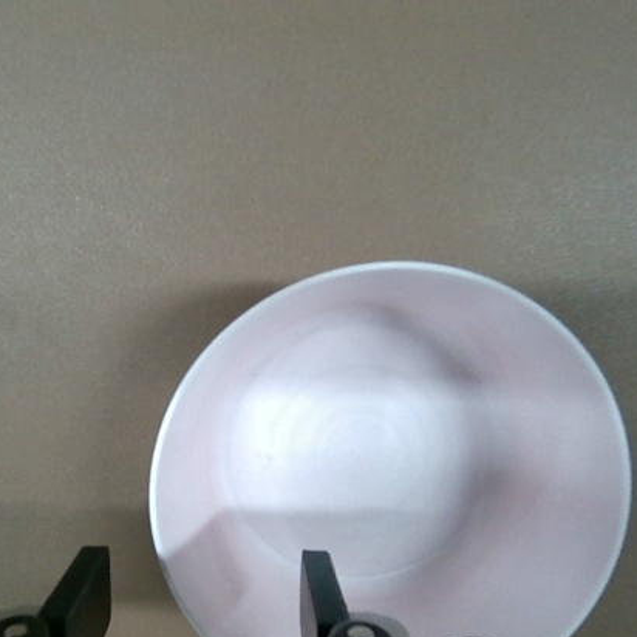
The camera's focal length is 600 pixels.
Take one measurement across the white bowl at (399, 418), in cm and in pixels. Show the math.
Physical size ≈ 11.8 cm
Edge pixels: (150, 503), (624, 443)
Apparent size = sqrt((624 - 150)^2 + (503 - 443)^2) = 478 px
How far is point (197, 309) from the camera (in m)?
0.187
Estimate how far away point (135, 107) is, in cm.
17.7
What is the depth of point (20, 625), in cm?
11.9
